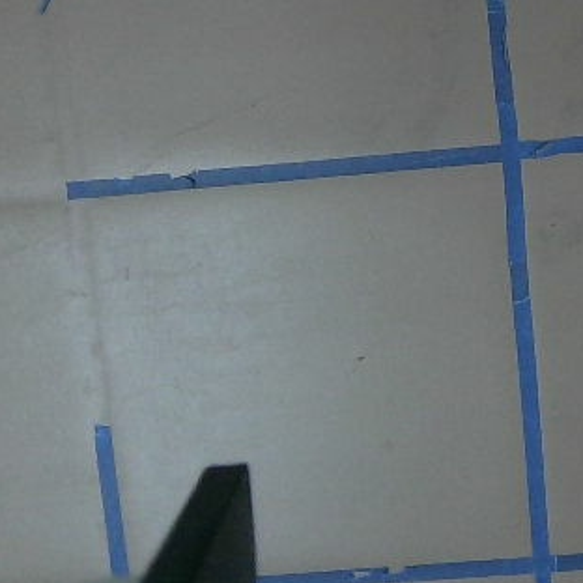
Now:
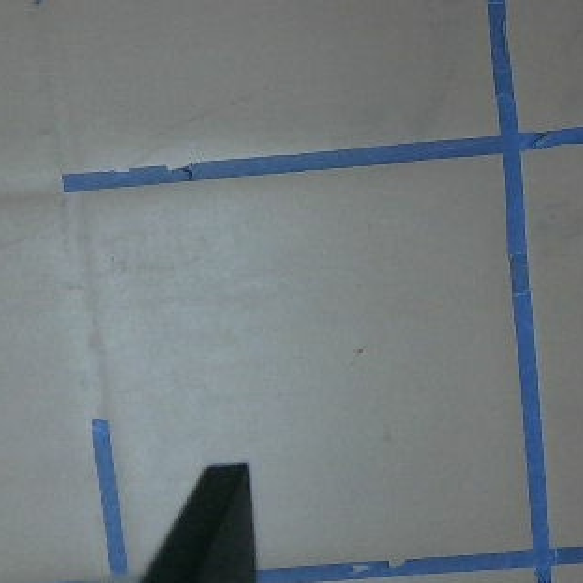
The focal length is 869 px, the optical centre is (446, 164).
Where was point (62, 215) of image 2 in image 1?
[66, 223]
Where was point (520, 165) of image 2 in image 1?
[520, 174]
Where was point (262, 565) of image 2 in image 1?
[263, 570]
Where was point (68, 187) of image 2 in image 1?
[71, 195]
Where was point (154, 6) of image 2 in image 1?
[158, 15]
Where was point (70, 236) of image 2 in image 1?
[73, 243]
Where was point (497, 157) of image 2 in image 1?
[498, 166]
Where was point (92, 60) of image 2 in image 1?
[96, 69]
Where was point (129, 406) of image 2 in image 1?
[132, 412]
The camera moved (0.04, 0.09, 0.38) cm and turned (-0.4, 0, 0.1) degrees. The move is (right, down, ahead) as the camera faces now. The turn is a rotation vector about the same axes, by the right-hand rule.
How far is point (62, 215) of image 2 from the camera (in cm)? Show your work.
Same point in image 1: (66, 223)
Lens distortion: small
With the camera's turn undone = (66, 223) rotated by (0.4, 0, -0.1) degrees = (66, 218)
Shift in x = 66 - 62 = 4 px, too small to triangulate
Estimated depth: about 48.7 cm
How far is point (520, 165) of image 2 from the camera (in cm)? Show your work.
Same point in image 1: (520, 174)
Lens distortion: small
With the camera's turn undone = (520, 174) rotated by (0.4, 0, -0.1) degrees = (520, 168)
Shift in y = 168 - 165 = 3 px, too small to triangulate
Estimated depth: about 47.8 cm
